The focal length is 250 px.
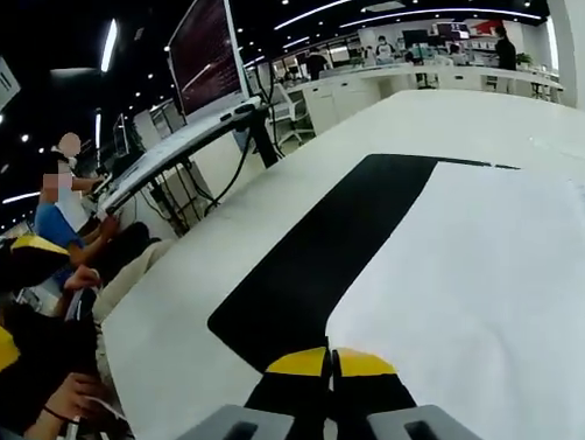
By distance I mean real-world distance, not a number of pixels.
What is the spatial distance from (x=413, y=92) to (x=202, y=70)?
2.441 ft

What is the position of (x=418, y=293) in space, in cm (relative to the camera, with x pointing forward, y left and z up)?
(14.0, -8.2, -4.7)

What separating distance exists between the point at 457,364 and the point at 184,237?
370 millimetres

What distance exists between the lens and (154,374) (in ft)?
0.528

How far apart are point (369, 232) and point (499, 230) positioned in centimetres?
11.6

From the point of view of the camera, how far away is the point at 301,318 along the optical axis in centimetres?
16.3

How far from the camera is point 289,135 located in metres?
3.158

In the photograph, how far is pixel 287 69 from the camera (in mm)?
4785

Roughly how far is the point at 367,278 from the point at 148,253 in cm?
67.8

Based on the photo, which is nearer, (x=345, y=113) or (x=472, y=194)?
(x=472, y=194)

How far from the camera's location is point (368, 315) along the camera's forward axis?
5.62 inches

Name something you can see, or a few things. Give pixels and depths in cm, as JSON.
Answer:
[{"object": "top page", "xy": [491, 274], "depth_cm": 12.3}]

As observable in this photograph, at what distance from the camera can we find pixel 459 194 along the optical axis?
206mm

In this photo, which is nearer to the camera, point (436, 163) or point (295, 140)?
point (436, 163)

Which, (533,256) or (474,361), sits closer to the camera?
(474,361)

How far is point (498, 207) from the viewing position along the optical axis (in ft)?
0.550

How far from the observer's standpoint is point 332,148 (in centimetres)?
43.2

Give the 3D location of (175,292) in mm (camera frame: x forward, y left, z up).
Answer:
(248, 135, -77)
